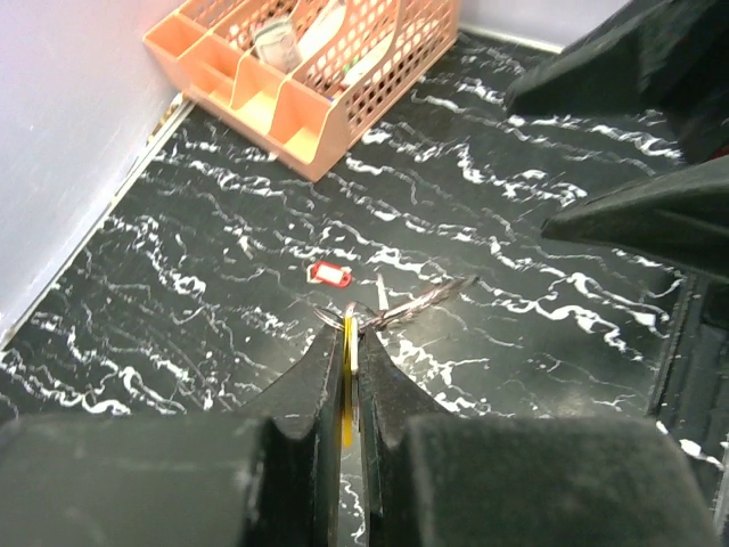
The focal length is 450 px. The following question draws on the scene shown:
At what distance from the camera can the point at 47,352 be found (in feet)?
1.813

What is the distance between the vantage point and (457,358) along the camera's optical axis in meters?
0.485

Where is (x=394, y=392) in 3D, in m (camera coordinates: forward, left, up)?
(0.088, -0.008, -0.023)

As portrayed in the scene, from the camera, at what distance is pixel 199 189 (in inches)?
24.52

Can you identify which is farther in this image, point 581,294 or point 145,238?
point 145,238

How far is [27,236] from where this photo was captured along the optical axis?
57.3 centimetres

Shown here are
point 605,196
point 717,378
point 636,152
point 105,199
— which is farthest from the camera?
point 105,199

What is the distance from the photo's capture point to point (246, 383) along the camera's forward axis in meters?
0.504

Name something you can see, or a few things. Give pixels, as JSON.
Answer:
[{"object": "yellow key", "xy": [346, 376]}]

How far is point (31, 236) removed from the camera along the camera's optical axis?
0.576 metres

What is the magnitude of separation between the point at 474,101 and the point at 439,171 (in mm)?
127

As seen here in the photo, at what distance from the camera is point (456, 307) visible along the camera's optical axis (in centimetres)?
50.7

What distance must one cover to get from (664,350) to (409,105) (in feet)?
1.441

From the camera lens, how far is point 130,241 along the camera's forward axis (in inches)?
23.78

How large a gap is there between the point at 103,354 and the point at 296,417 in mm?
560

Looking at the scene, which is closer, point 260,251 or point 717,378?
point 717,378

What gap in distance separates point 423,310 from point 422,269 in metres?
0.051

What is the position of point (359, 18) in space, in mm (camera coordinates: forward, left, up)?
(596, -4, 347)
